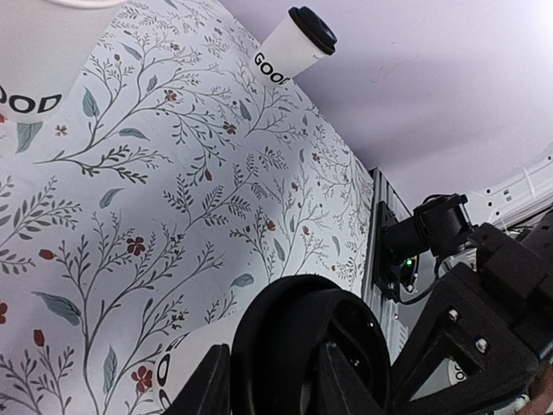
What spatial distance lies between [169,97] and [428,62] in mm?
475

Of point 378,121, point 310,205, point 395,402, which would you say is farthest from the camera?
point 378,121

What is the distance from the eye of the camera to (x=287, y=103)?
1.509 ft

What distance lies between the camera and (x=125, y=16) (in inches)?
10.83

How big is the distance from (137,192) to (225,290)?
101 mm

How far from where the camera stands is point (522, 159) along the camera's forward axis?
0.535m

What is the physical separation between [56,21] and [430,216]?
0.453m

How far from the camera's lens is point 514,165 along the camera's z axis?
1.809 feet

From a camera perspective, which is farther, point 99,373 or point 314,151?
point 314,151

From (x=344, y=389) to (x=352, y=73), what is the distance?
0.581 meters

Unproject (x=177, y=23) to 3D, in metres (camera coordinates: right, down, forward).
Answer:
(-0.132, -0.245, 0.343)

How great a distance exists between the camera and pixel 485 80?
18.36 inches

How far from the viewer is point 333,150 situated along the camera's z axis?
0.510 metres

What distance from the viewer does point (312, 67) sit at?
552 millimetres

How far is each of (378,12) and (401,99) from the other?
176mm

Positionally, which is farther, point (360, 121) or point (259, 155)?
point (360, 121)

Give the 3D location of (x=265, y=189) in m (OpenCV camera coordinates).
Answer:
(-0.011, -0.019, 0.323)

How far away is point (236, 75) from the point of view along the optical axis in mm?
388

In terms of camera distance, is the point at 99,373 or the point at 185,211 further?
the point at 185,211

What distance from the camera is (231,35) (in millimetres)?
437

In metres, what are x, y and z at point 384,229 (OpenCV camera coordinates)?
(0.179, 0.037, 0.484)

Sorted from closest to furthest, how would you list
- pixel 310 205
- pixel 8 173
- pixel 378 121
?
pixel 8 173
pixel 310 205
pixel 378 121

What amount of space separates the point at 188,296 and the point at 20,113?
17.4cm
